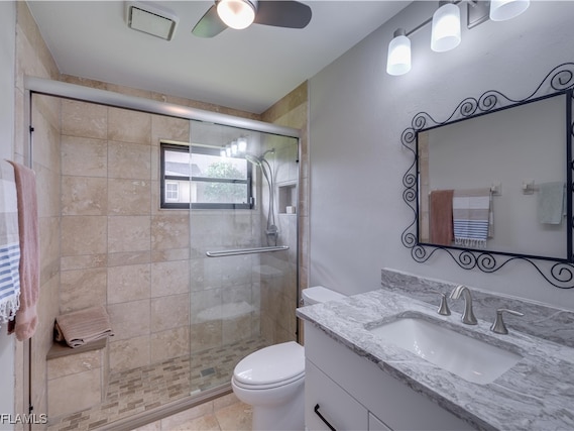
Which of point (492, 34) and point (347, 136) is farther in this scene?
point (347, 136)

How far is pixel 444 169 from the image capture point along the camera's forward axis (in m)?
1.14

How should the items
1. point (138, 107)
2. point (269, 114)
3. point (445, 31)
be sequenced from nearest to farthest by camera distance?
1. point (445, 31)
2. point (138, 107)
3. point (269, 114)

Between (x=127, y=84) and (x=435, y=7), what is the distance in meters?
2.34

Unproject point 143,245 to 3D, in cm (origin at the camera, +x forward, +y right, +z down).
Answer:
(234, -127, 27)

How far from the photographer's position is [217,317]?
6.67 feet

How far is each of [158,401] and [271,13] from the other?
252 cm

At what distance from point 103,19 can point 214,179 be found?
106 cm

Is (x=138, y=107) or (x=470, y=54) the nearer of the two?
(x=470, y=54)

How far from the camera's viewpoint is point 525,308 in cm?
85

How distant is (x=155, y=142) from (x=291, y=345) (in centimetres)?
209

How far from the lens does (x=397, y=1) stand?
126 cm

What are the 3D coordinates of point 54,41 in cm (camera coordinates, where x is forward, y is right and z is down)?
(171, -148, -111)

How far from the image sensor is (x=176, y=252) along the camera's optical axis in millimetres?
2468

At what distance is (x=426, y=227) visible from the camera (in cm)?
120

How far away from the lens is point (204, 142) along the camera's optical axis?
1.89 m

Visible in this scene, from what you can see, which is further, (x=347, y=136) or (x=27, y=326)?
(x=347, y=136)

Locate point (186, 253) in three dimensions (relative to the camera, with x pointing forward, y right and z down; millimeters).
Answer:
(2511, -965, 371)

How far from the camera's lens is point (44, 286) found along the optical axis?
1.68 meters

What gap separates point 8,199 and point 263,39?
1.49 metres

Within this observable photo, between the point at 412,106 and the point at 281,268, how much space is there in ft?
5.13

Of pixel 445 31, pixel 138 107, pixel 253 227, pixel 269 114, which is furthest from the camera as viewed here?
pixel 269 114

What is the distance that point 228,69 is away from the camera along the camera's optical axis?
1960 millimetres
